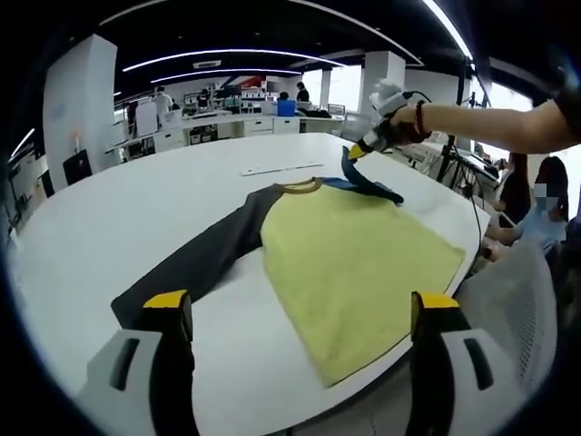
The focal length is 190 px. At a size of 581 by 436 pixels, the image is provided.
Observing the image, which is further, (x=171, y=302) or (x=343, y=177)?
(x=343, y=177)

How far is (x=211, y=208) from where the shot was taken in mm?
401

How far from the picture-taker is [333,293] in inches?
9.53

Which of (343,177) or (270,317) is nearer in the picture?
(270,317)

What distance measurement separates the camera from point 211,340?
6.78 inches

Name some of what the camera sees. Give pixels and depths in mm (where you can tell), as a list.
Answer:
- white table (109, 218)
- collar (300, 184): 508 mm
- shirt (354, 272): 273 mm
- blue sleeve (368, 184): 449 mm

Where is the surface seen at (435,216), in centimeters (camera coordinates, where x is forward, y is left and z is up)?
(43.1, -37.4, -0.5)

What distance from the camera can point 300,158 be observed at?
72.2 cm

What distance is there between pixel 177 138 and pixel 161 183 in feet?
5.748

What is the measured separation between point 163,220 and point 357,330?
42.2cm

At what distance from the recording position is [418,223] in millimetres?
389

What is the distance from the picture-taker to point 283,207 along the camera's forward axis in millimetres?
407

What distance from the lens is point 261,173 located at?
1.887 feet

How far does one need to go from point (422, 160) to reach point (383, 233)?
9.897 ft

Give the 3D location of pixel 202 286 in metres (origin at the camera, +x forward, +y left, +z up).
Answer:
(0.231, 0.135, -0.100)

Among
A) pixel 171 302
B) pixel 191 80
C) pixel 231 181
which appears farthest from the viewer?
pixel 191 80

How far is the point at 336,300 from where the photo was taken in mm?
234

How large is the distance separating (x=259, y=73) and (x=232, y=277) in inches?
294.89
